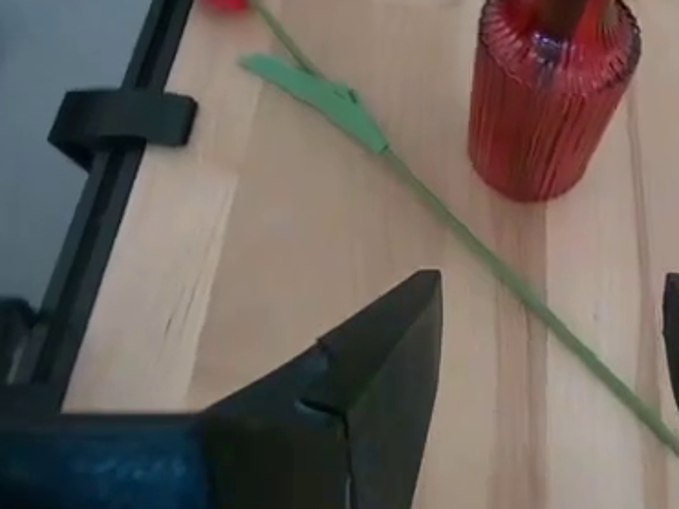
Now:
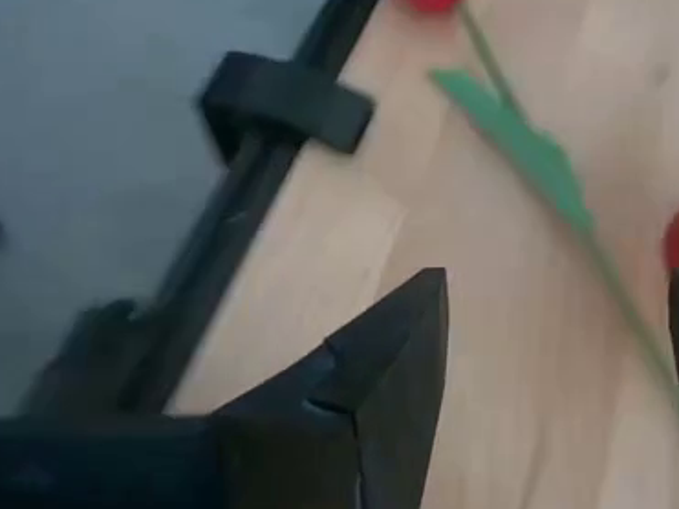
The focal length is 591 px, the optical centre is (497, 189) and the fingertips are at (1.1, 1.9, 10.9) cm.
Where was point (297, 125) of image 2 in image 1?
[133, 135]
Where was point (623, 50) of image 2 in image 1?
out of view
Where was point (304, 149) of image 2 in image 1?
[146, 151]
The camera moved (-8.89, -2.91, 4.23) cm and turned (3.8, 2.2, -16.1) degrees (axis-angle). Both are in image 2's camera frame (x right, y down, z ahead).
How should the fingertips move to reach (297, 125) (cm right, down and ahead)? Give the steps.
Match in image 1: (133, 135)
Lens distortion: small
Corrected for the turn = (133, 135) rotated by (-3.8, -2.2, 16.1) degrees = (129, 70)
Disparity in x = 129 - 297 = -168 px
Pixels from centre = 129 - 497 = -368 px
Depth = (focal length * move right - pixels from centre * move ahead) / disparity = (591 * (-8.89) - (-368) * 4.23) / (-168) = (-5253.99 - (-1556.64)) / (-168) = -3697.35 / (-168) = 22.0 cm
Right of the camera = (x - centre x) * depth / focal length = (297 - 497) * 22.0 / 591 = -7.4 cm
Down from the camera = (y - centre y) * depth / focal length = (125 - 189) * 22.0 / 591 = -2.4 cm
From the fingertips = (right, down, depth) - fingertips = (-7.4, -2.4, 22.0) - (1.1, 1.9, 10.9) = (-8.5, -4.3, 11.1) cm
Between the fingers? no
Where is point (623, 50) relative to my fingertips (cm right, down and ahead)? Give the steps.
Match in image 1: out of view, so can't triangulate
Depth by eye: about 28.3 cm
Right of the camera = (x - centre x) * depth / focal length = (623 - 497) * 28.3 / 591 = 6.0 cm
Down from the camera = (y - centre y) * depth / focal length = (50 - 189) * 28.3 / 591 = -6.7 cm
From the fingertips = (right, down, depth) - fingertips = (6.0, -6.7, 28.3) - (1.1, 1.9, 10.9) = (4.9, -8.6, 17.4) cm
Between the fingers? no
